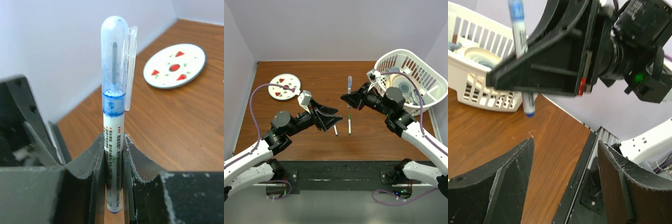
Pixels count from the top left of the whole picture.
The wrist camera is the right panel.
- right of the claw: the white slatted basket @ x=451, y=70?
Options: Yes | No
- No
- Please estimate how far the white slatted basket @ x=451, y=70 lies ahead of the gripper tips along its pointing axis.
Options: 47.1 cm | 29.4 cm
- 29.4 cm
